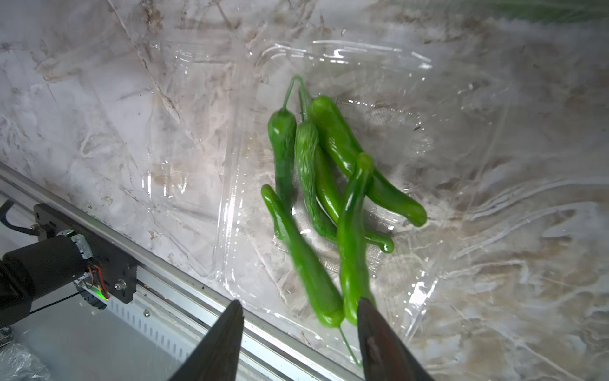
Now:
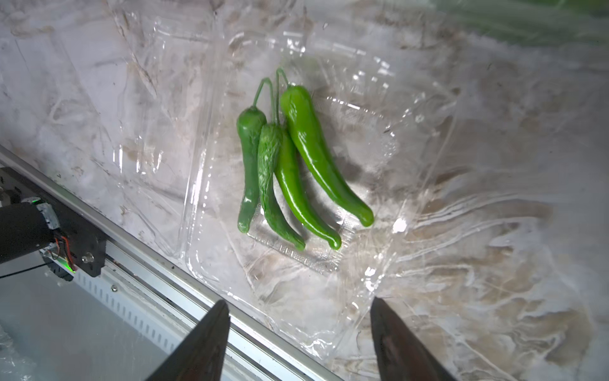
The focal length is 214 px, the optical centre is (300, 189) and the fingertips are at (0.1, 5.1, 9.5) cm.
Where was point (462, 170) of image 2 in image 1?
[503, 160]
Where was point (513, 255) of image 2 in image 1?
[572, 245]
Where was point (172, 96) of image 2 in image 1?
[195, 119]
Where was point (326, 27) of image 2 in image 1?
[344, 33]
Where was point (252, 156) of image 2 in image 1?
[285, 160]
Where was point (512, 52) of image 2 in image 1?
[547, 32]
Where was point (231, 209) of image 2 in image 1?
[259, 224]
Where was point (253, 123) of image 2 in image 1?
[286, 126]
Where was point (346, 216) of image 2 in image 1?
[381, 219]
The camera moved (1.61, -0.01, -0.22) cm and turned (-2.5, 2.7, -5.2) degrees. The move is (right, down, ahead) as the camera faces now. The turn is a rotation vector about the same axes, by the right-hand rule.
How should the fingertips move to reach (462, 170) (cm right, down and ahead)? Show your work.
In image 1: (503, 160)
Lens distortion: small
Without the rotation = (503, 160) rotated by (2.5, -2.7, 5.2) degrees = (488, 169)
Disparity in x = 488 - 462 = 26 px
Pixels from centre = 488 - 300 = 188 px
Depth = (focal length × move right - pixels from centre × move ahead) / disparity = (214 × 1.61 - 188 × (-0.22)) / 26 = (344.54 - (-41.36)) / 26 = 385.9 / 26 = 14.8 cm
Right of the camera = (x - centre x) × depth / focal length = (462 - 300) × 14.8 / 214 = 11.2 cm
Down from the camera = (y - centre y) × depth / focal length = (170 - 189) × 14.8 / 214 = -1.3 cm
Offset = (right, down, depth) - fingertips = (11.2, -1.3, 14.8) - (0.1, 5.1, 9.5) = (11.1, -6.4, 5.3) cm
Between the fingers? no
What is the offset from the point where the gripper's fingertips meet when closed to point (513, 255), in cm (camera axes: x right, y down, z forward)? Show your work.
In image 1: (572, 245)
Lens distortion: small
Without the rotation = (572, 245) rotated by (2.5, -2.7, 5.2) degrees = (539, 255)
Disparity in x = 539 - 513 = 26 px
Pixels from centre = 539 - 300 = 239 px
Depth = (focal length × move right - pixels from centre × move ahead) / disparity = (214 × 1.61 - 239 × (-0.22)) / 26 = (344.54 - (-52.58)) / 26 = 397.12 / 26 = 15.3 cm
Right of the camera ≈ 15.3 cm
Down from the camera ≈ 4.4 cm
Offset = (right, down, depth) - fingertips = (15.3, 4.4, 15.3) - (0.1, 5.1, 9.5) = (15.2, -0.7, 5.8) cm
Between the fingers? no
